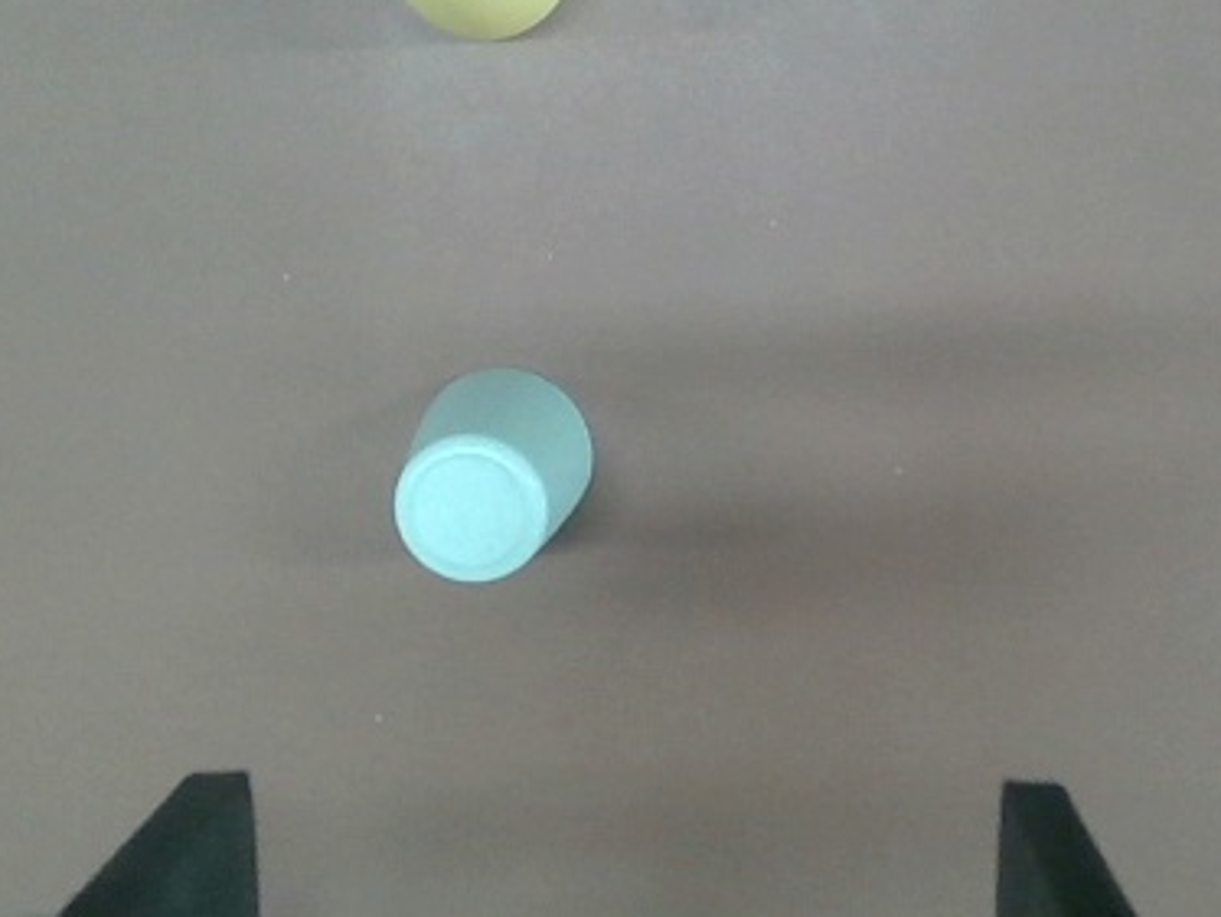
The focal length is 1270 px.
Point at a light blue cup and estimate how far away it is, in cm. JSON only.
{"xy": [494, 478], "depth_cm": 46.0}
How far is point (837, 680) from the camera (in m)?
0.56
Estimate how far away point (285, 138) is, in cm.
51.9
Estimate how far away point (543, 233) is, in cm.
52.6
